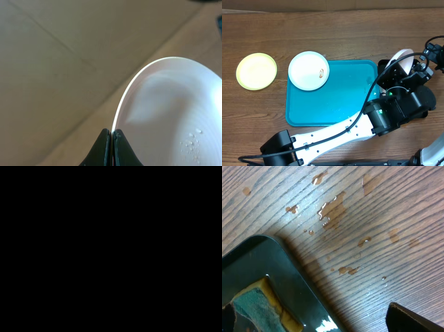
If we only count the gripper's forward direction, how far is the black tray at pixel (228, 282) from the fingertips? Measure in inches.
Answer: approximately 4.5 inches
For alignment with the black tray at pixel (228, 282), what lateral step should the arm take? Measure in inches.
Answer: left: 4.6 inches
